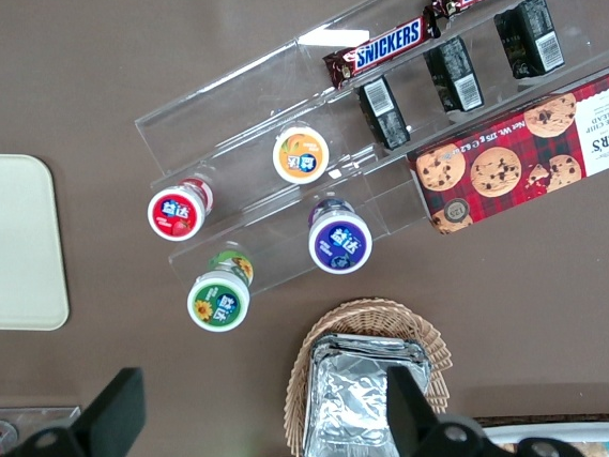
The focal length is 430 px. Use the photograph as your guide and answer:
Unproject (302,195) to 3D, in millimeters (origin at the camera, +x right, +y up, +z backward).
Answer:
(-3, 41, -526)

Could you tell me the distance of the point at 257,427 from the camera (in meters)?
0.673

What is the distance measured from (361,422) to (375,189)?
1.014 ft

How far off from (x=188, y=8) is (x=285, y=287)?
0.387m

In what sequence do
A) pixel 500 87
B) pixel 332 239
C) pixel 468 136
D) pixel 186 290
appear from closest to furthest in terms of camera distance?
pixel 332 239, pixel 468 136, pixel 500 87, pixel 186 290

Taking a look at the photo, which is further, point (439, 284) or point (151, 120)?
point (439, 284)

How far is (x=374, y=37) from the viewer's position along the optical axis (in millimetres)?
447

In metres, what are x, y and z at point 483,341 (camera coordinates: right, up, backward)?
(0.269, -0.171, -0.649)

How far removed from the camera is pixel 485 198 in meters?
0.424

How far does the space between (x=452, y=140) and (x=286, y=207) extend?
0.697 feet

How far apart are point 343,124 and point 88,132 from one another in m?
0.337

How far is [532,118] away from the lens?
40.4cm

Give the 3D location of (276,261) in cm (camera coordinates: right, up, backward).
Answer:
(-3.6, -4.3, -54.9)

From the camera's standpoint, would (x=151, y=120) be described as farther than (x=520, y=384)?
No

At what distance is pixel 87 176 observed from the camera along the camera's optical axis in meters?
0.573

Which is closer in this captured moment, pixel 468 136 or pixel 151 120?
pixel 468 136

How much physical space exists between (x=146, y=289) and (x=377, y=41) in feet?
1.476

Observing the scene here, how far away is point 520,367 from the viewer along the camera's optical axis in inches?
26.00

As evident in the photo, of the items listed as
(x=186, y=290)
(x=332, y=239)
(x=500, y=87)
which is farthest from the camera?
(x=186, y=290)

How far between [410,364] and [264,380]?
0.737ft

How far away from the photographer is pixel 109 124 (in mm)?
556

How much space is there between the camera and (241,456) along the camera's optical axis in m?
0.684

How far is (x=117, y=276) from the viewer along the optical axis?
60.8 centimetres
